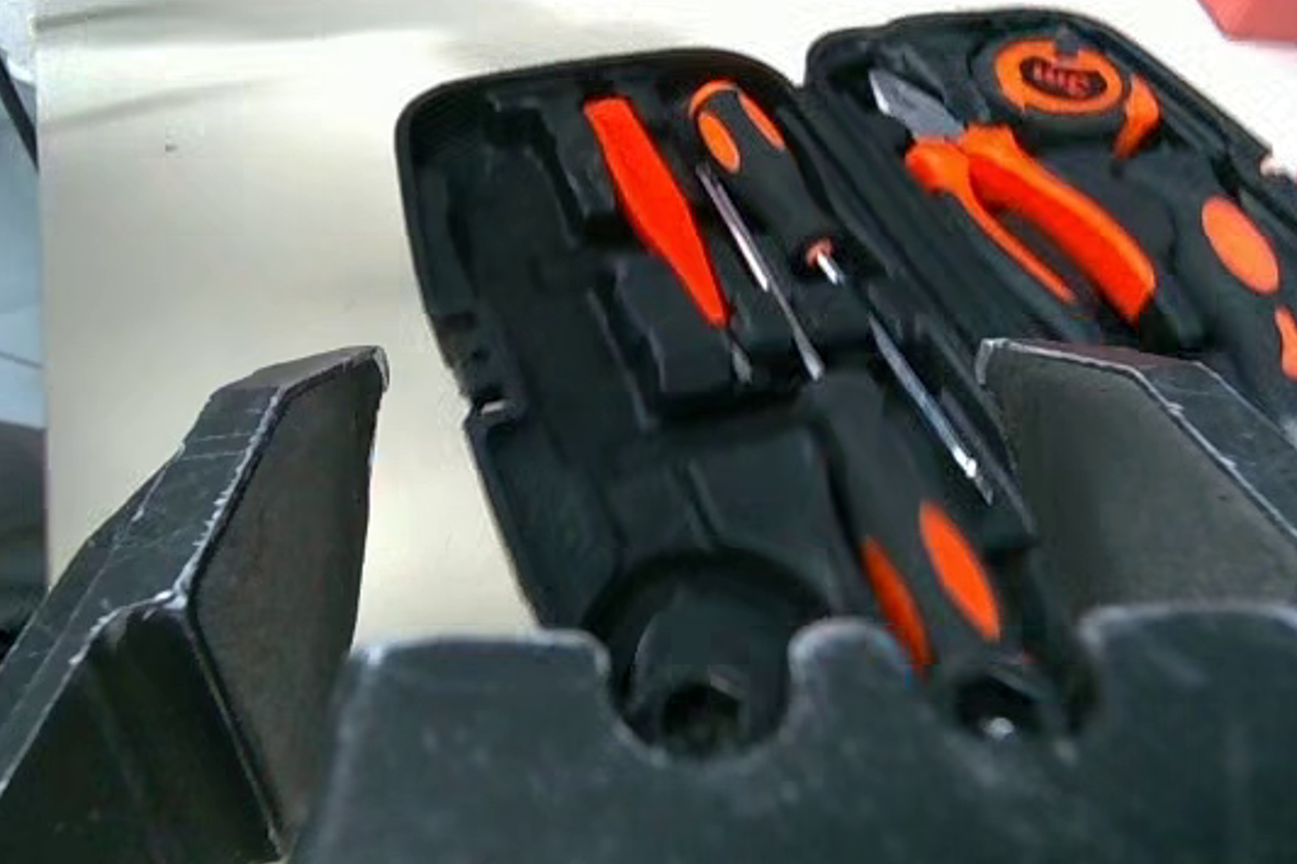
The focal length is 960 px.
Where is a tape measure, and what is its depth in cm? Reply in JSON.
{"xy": [1057, 86], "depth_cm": 33.9}
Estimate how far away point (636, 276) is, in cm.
27.8
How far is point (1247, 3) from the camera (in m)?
0.429
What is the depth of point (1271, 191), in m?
0.309
